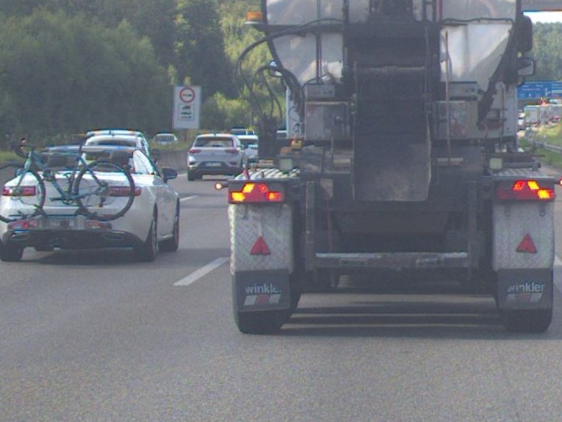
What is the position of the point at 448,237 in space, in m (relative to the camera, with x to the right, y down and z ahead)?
(1.24, 0.19, 20.66)

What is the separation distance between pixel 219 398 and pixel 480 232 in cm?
497

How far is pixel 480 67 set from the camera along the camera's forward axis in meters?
21.1

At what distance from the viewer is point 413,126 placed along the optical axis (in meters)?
20.9

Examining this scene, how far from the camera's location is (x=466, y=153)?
2070 centimetres

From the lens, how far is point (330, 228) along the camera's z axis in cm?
2450

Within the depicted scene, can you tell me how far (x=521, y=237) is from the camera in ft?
67.2

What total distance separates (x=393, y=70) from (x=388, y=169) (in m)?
0.84

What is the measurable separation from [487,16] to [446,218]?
1.60 m

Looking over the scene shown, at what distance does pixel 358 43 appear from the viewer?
2118cm

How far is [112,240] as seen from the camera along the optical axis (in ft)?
104

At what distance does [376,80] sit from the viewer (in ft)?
68.6

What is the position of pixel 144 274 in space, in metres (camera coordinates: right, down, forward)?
(-1.45, 0.67, 30.05)

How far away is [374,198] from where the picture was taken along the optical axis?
20502 millimetres

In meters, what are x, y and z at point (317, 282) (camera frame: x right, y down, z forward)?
(0.28, 0.53, 21.20)
